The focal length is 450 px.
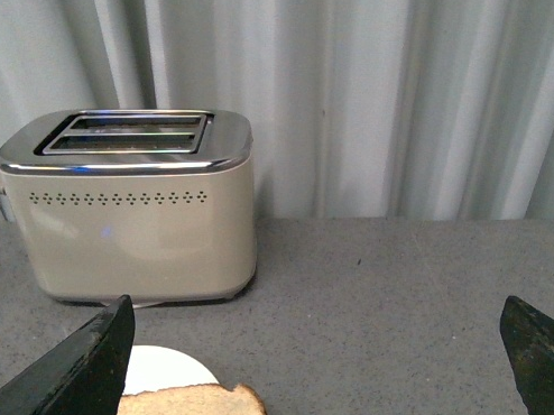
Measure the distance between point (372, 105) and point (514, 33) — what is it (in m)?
0.198

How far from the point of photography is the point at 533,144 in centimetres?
62.0

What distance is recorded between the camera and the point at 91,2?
54.9cm

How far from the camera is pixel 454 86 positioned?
0.597 meters

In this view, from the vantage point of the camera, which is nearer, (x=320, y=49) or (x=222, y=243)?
(x=222, y=243)

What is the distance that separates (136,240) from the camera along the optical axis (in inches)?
17.74

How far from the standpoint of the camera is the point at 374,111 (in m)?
0.603

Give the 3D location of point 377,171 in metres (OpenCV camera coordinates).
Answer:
(0.145, -0.053, 0.647)

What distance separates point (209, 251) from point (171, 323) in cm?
9.8

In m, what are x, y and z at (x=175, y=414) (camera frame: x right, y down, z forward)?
(-0.085, 0.173, 0.371)

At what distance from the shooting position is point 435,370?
434 mm

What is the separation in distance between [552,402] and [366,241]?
54.9 centimetres

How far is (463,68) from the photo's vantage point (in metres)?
0.577

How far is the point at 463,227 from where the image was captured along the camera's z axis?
2.166ft

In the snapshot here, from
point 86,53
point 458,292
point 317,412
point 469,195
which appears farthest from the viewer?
point 469,195

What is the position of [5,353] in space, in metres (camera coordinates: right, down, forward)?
(-0.281, 0.151, 0.453)

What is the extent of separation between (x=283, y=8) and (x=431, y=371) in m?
0.433

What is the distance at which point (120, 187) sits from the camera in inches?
16.44

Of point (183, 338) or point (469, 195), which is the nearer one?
point (183, 338)

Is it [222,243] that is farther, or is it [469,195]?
[469,195]

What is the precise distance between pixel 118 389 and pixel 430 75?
615 mm

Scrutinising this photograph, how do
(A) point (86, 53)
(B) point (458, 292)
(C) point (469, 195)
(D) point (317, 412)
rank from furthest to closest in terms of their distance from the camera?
1. (C) point (469, 195)
2. (A) point (86, 53)
3. (B) point (458, 292)
4. (D) point (317, 412)

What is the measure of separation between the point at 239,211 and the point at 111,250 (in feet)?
0.452
